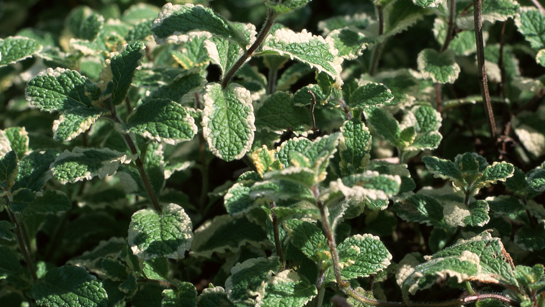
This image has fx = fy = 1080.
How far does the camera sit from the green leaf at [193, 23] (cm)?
Maybe 45.8 cm.
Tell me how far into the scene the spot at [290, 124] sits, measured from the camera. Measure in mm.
The spot at [290, 124] sits about 494 mm away.
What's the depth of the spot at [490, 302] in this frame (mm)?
Somewhere near 458 mm.
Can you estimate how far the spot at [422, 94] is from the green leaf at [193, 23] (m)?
Around 0.140 m, point to point.
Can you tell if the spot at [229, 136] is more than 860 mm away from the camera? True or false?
False.
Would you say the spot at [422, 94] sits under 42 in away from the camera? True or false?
True.
